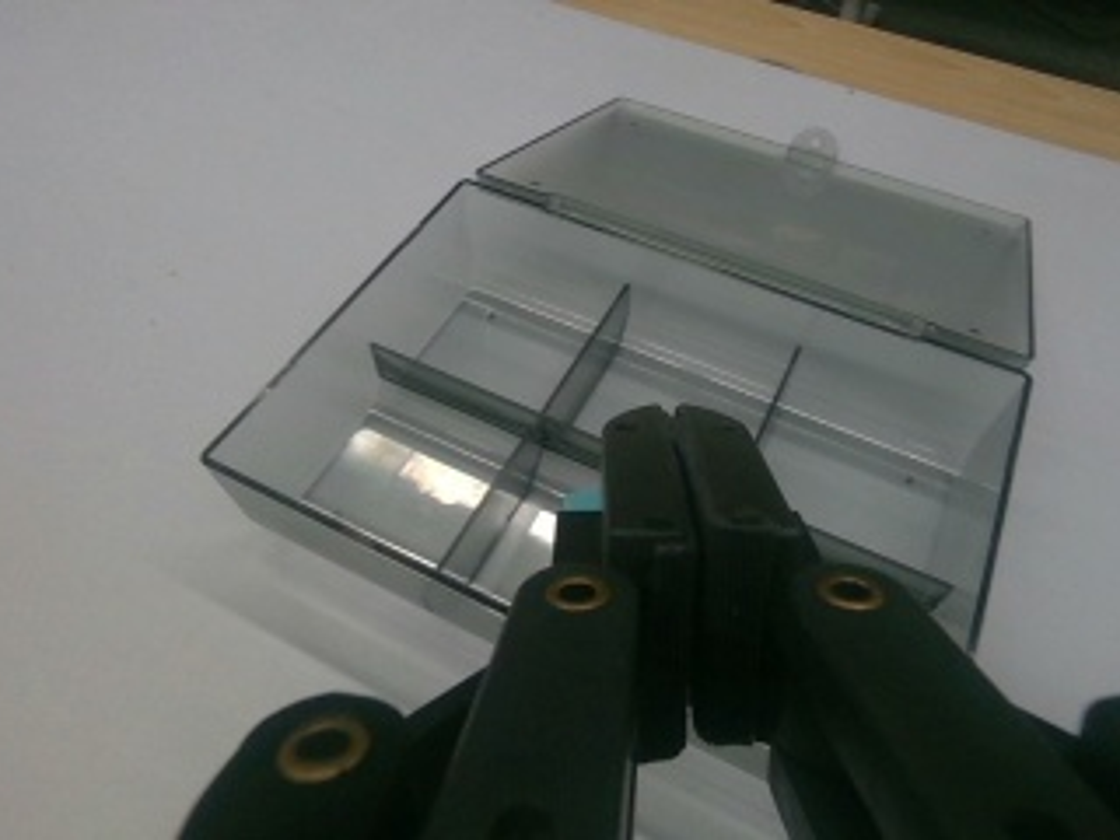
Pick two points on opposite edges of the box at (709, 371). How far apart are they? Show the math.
Actual size ~ 20.0 cm
Opposite edges: (294, 360), (1026, 380)
Size in the image = sqrt((1026 - 294)**2 + (380 - 360)**2) = 732 px
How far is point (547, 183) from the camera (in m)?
0.31
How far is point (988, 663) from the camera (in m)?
0.21
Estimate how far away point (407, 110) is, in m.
0.35
